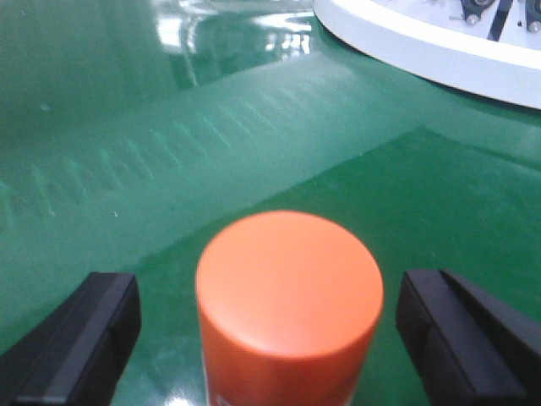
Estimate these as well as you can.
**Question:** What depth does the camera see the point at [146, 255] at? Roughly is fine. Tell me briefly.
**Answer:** About 21 cm from the camera.

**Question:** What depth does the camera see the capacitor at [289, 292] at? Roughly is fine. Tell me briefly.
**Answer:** 9 cm, roughly.

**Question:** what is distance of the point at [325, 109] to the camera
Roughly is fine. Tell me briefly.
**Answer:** Close to 34 cm.

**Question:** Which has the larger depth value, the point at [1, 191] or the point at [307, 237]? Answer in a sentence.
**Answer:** It would be the point at [1, 191].

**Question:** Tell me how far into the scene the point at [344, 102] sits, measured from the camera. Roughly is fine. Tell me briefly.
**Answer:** Close to 35 cm.

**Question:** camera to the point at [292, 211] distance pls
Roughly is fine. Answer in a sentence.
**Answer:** The camera is 24 cm from the point at [292, 211].

